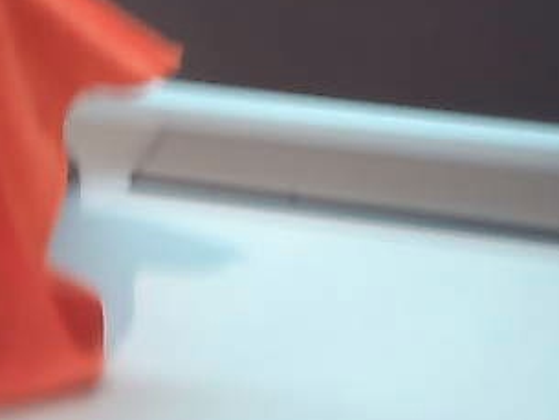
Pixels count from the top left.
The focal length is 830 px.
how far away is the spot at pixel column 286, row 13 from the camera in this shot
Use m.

0.643

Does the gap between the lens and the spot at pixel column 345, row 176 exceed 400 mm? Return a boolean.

True

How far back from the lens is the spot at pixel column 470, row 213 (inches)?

23.0

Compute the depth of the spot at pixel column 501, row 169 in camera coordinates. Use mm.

637

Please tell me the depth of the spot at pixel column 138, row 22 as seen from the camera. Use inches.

26.6

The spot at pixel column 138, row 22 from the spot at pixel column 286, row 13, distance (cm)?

12.5

